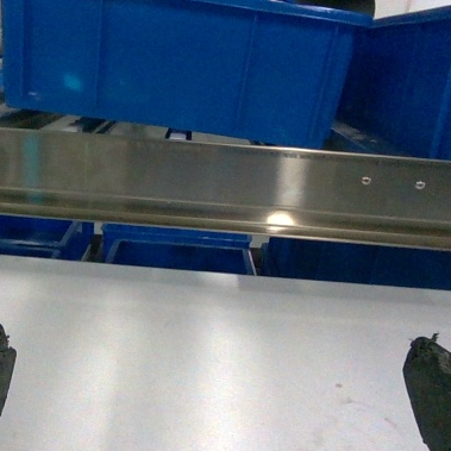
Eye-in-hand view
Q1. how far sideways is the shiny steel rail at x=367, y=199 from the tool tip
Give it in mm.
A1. Right 194 millimeters.

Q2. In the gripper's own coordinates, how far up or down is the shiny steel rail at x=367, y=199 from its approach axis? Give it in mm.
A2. Down 147 millimeters.

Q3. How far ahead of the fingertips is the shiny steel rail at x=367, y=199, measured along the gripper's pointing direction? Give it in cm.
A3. 37.7 centimeters.

